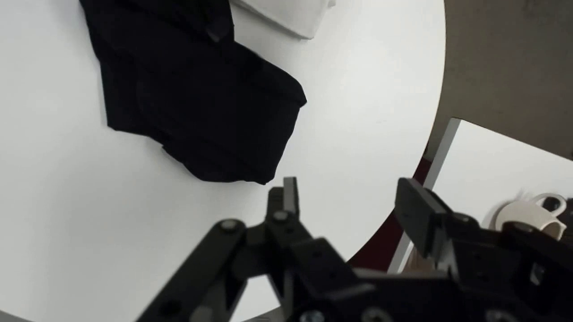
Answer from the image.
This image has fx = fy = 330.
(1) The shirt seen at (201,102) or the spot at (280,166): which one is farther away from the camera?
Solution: The spot at (280,166).
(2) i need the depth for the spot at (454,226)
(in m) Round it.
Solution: 0.12 m.
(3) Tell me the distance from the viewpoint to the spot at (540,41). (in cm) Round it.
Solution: 173 cm.
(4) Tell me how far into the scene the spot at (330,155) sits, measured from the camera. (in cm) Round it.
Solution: 59 cm.
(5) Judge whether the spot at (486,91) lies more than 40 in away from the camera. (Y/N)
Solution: Y.
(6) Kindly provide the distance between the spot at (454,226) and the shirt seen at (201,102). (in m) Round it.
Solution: 0.42 m.
